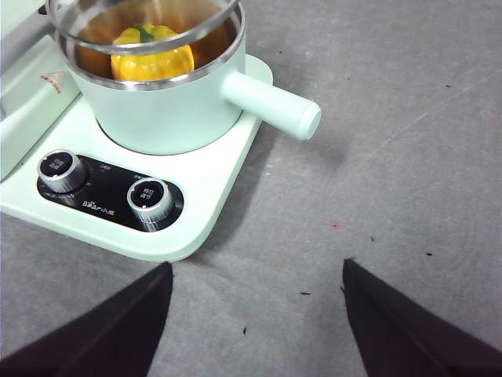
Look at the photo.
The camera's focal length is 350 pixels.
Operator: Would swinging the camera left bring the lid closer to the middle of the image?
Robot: yes
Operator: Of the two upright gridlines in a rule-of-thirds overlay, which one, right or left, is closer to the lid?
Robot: left
